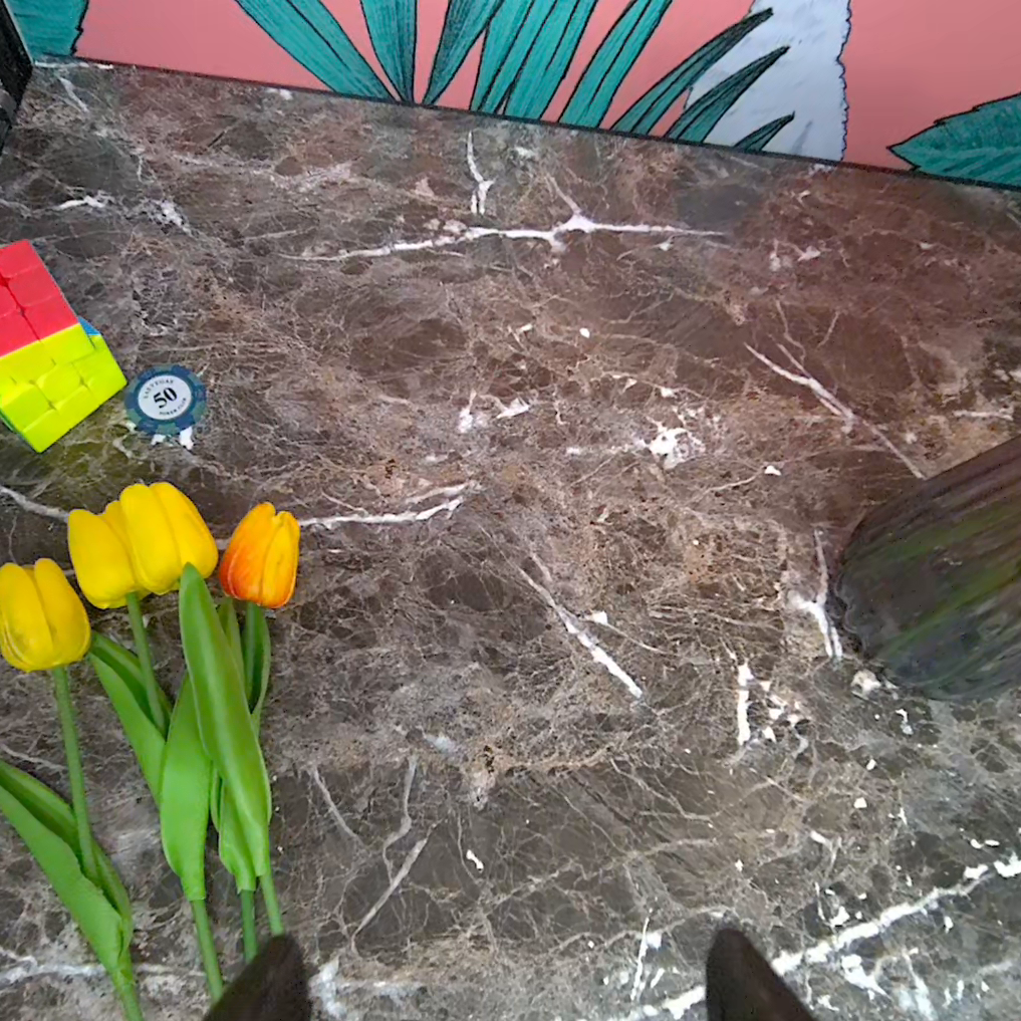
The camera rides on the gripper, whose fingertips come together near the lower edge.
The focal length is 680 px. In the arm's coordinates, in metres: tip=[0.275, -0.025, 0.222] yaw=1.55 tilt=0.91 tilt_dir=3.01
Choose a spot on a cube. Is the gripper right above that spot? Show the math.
Cube: pixel (13, 335)
Where the gripper would land: (426, 934)
Error right in the picture ≈ -0.194 m
Error up in the picture ≈ 0.223 m
Picture right, in the arm's axes = (cos(yaw), sin(yaw)) = (cos(1.55), sin(1.55)) = (0.021, 1.000)
Picture up, in the arm's axes = (-sin(yaw), cos(yaw)) = (-1.000, 0.021)
Move = error right × picture right + error up × picture up = -0.194 × (0.021, 1.000) + 0.223 × (-1.000, 0.021) = (-0.227, -0.189) m
Goal = tip + move = (0.275, -0.025) + (-0.227, -0.189) = (0.048, -0.214) m
Distance to move = √((-0.227)² + (-0.189)²) = 0.295 m
Lined up (within 0.02 m)? 0.295 ≥ 0.02, so no
